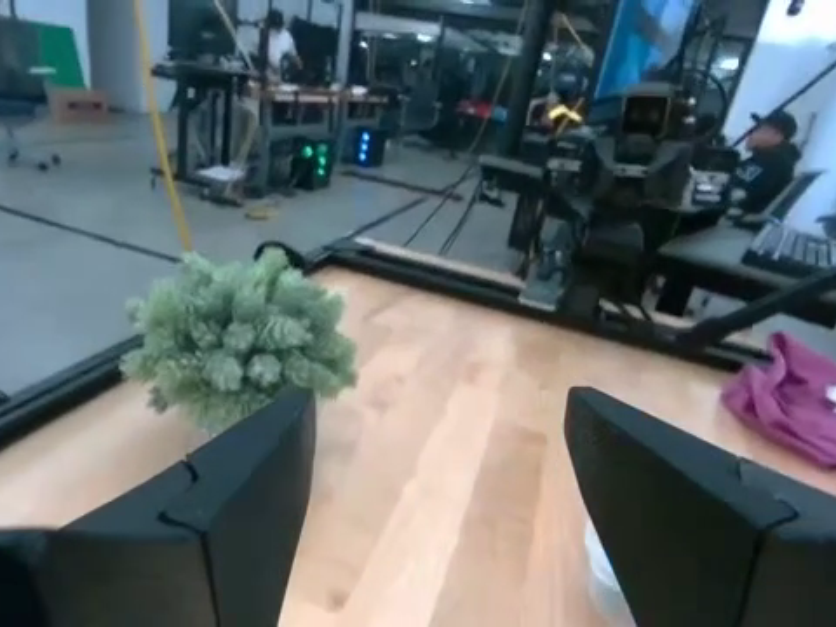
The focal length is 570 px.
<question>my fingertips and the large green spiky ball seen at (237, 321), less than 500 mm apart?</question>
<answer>Yes.</answer>
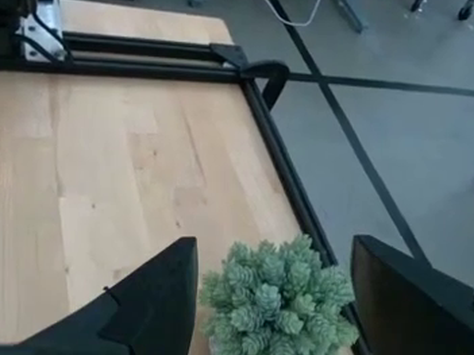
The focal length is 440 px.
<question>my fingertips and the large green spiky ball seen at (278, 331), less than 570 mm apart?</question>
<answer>Yes.</answer>
